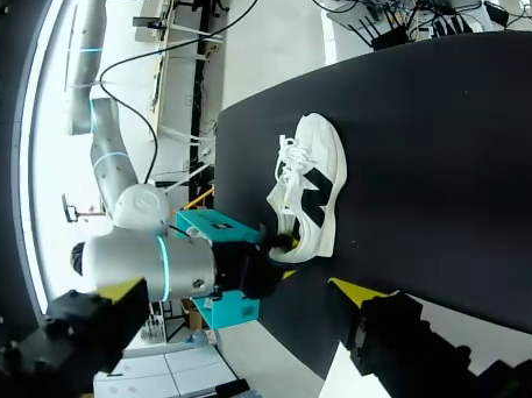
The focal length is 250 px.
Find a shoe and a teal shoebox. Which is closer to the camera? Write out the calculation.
Shoe: at (312, 164), depth ≈ 42.3 cm
Teal shoebox: at (232, 310), depth ≈ 65.8 cm
Comparison: 42.3 < 65.8
Answer: shoe
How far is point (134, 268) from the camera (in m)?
0.290
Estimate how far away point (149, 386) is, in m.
2.228
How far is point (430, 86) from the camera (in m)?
0.249
